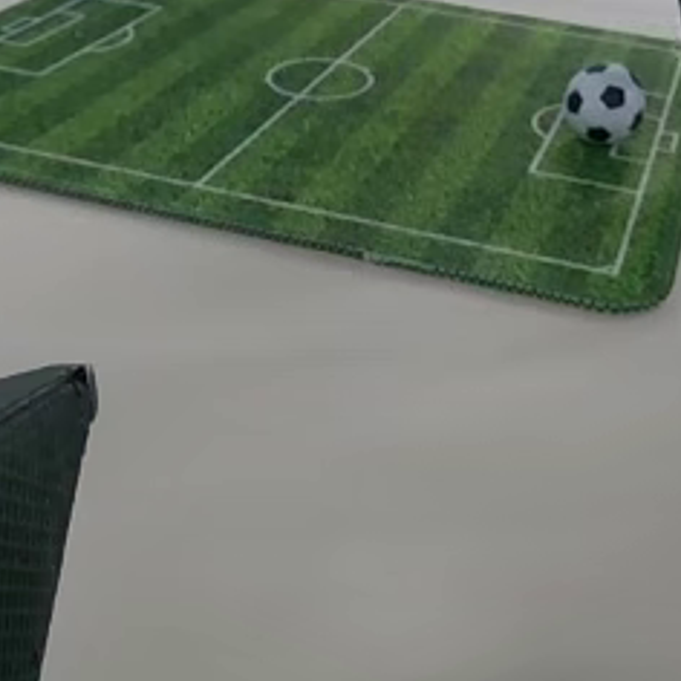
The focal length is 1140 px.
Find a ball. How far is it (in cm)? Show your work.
Position in the image: (607, 105)
Opposite edges: (576, 131), (632, 76)
Apparent size = √((632 - 576)² + (131 - 76)²) = 78 px
Physical size ≈ 2.1 cm
Distance = focal length × physical size / apparent size = 1140 × 2.1 / 78 = 30.7 cm
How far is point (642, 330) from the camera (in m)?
0.24
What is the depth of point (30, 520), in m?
0.09
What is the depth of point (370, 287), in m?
0.25
